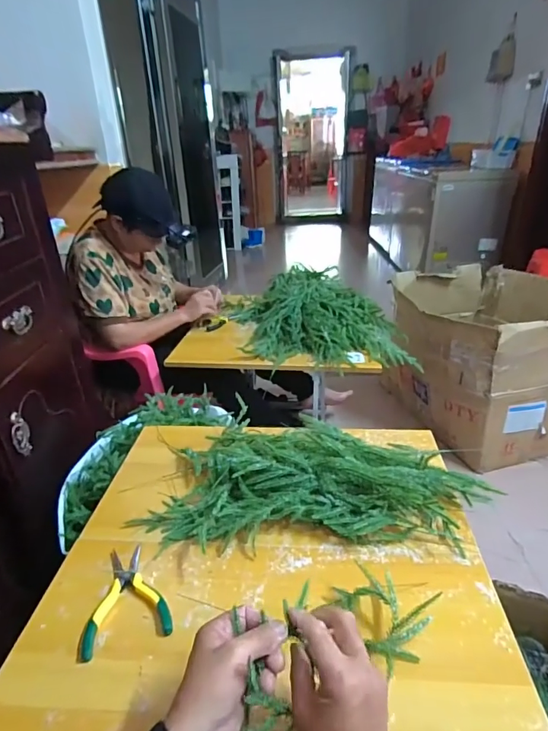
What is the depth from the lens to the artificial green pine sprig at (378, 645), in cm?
52.2
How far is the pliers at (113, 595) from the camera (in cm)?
57.6
